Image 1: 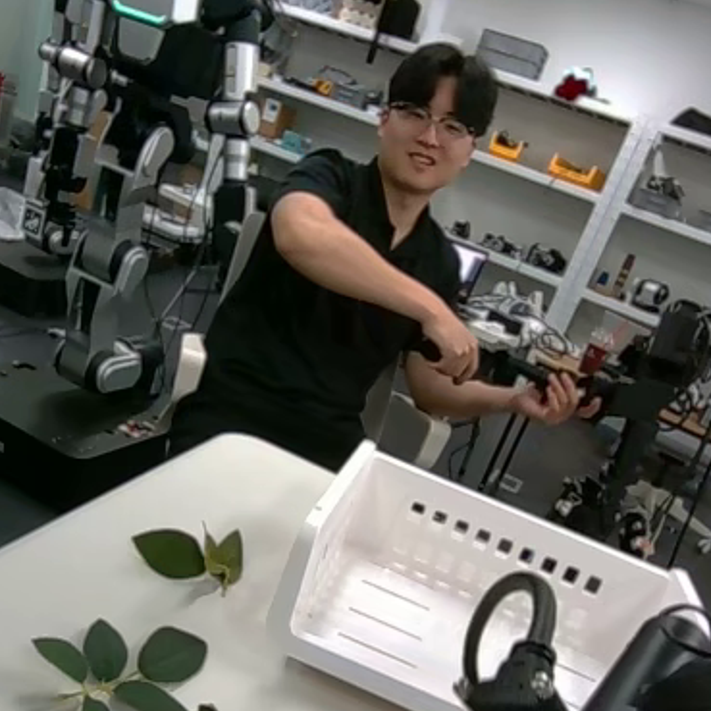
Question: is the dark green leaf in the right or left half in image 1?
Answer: left

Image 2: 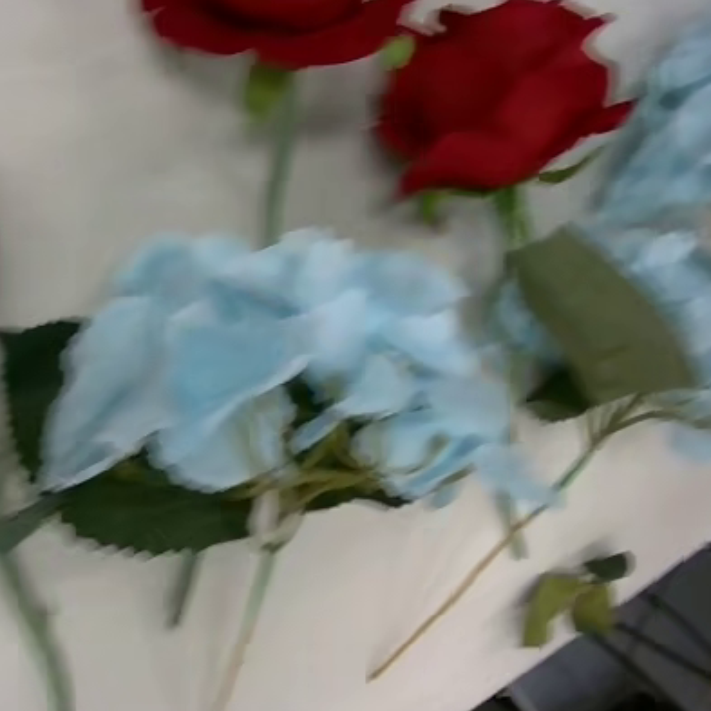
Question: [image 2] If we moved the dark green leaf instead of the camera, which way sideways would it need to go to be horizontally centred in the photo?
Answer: left

